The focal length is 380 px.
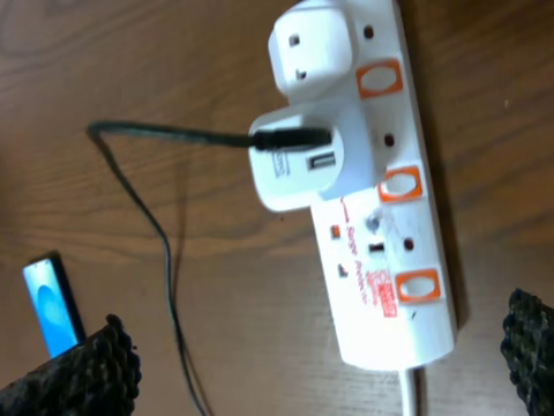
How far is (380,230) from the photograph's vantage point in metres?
0.193

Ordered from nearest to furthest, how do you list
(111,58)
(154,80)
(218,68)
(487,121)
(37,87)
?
(487,121), (218,68), (154,80), (111,58), (37,87)

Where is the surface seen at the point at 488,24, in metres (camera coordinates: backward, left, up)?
(-0.174, -0.104, 0.089)

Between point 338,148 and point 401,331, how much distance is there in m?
0.104

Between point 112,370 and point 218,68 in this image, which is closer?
point 112,370

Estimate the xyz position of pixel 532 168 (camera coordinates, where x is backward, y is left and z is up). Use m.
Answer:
(-0.173, -0.125, 0.020)

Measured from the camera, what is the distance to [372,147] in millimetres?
164

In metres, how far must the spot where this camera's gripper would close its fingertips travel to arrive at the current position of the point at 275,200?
0.104

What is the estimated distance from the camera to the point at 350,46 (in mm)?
181

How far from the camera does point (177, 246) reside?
12.54 inches

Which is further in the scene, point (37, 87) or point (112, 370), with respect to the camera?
point (37, 87)

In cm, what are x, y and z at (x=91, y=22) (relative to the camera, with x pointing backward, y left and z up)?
(-33.0, 15.7, 15.8)

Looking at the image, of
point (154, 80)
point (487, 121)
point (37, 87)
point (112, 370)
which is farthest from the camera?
point (37, 87)

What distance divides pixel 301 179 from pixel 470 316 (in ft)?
0.401

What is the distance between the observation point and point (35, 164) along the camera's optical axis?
0.416 m

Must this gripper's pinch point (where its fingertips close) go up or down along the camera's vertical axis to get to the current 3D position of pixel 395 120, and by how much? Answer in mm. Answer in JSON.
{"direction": "up", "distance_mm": 78}

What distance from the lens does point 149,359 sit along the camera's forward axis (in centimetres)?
36.6

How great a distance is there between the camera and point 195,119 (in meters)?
0.284

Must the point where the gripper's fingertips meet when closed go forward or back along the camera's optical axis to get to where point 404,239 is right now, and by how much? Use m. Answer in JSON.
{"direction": "forward", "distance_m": 0.094}

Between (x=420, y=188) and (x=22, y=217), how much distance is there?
0.452 meters

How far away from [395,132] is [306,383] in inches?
7.43

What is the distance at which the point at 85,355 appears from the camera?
0.082 meters

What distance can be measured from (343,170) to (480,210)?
0.083 metres

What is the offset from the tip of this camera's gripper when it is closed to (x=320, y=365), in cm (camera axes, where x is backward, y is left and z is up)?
(-16.5, -2.3, -7.6)

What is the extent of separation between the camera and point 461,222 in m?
0.194

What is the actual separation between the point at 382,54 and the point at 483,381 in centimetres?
18.6

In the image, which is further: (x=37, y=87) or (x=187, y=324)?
(x=37, y=87)
